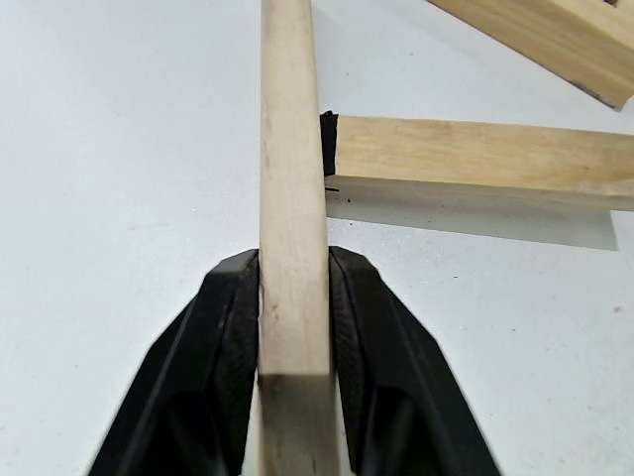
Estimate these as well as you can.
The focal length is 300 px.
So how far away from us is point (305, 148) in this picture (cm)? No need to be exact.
In this image, the depth of point (305, 148) is roughly 10 cm.
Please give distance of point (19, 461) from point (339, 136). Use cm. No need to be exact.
A string stretched from point (19, 461) to point (339, 136) would measure 16 cm.
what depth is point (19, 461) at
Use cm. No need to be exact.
Point (19, 461) is at a depth of 10 cm.
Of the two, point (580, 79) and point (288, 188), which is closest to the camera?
From the camera's viewpoint, the closer of point (580, 79) and point (288, 188) is point (288, 188).
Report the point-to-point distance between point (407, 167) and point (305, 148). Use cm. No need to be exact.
The distance from point (407, 167) to point (305, 148) is 4 cm.
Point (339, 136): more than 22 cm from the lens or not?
no
